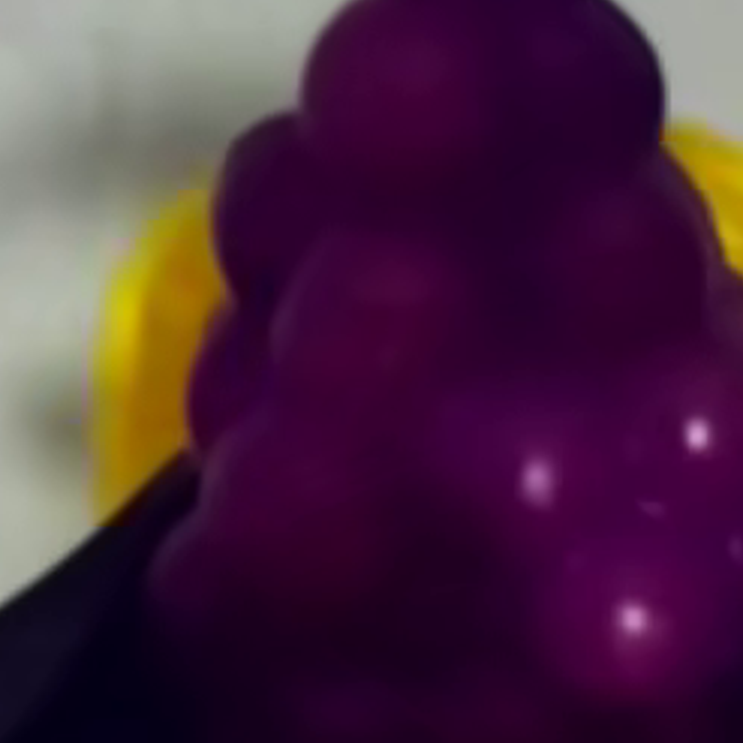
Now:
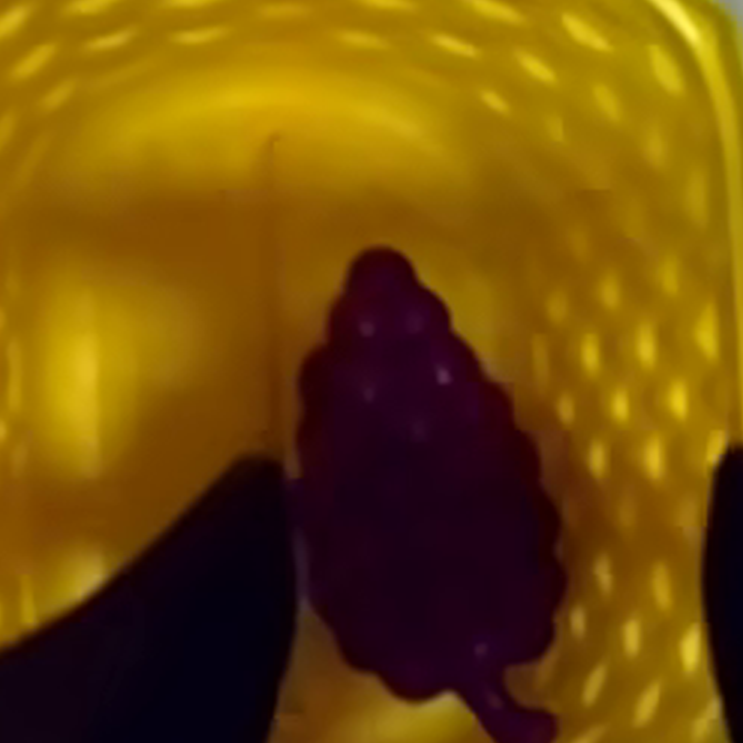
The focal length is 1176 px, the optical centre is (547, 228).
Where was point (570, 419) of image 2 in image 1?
hidden
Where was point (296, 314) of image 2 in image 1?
hidden
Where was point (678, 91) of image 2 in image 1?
out of view
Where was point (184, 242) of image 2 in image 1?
hidden
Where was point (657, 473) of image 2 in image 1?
out of view
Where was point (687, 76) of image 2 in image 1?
out of view
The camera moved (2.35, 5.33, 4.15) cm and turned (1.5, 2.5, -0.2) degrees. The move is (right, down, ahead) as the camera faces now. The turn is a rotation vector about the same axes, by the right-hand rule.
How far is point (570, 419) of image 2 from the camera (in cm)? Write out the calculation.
In image 1: hidden, so can't triangulate
Depth by eye ≈ 30.4 cm
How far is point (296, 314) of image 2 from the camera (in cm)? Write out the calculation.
In image 1: hidden, so can't triangulate
Depth by eye ≈ 30.6 cm
